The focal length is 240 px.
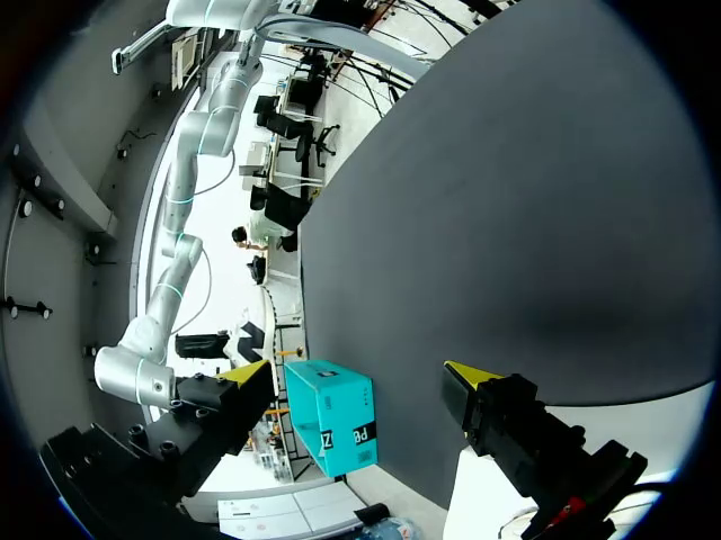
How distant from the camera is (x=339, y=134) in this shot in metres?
2.748

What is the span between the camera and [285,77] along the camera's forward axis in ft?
11.132

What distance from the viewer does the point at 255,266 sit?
2.793m

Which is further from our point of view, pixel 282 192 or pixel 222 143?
pixel 282 192

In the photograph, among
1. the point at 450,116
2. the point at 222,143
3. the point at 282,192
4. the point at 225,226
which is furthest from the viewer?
the point at 225,226

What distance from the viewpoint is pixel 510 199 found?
0.902ft

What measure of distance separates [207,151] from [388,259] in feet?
1.836

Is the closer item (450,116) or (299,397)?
(450,116)

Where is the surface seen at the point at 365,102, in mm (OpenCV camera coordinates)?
(83, -1939, 2151)

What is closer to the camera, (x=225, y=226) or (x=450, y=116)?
(x=450, y=116)

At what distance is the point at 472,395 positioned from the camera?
0.249 feet

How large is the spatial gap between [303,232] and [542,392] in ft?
3.832

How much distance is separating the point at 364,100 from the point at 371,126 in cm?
42.7

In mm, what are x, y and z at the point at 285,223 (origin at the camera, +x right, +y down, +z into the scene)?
(-741, -539, 2315)

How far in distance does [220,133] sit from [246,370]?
24.70 inches

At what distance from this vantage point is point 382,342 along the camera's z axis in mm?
556

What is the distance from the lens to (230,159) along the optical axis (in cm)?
325.0

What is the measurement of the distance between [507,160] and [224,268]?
3431 mm

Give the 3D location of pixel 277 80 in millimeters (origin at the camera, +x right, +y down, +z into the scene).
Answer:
(-1626, -3960, 3386)

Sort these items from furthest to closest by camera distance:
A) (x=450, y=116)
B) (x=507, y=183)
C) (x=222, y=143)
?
(x=222, y=143), (x=450, y=116), (x=507, y=183)

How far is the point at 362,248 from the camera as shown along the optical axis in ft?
2.123

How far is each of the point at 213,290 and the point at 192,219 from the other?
115.3 cm

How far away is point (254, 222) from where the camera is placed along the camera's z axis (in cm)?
238.9
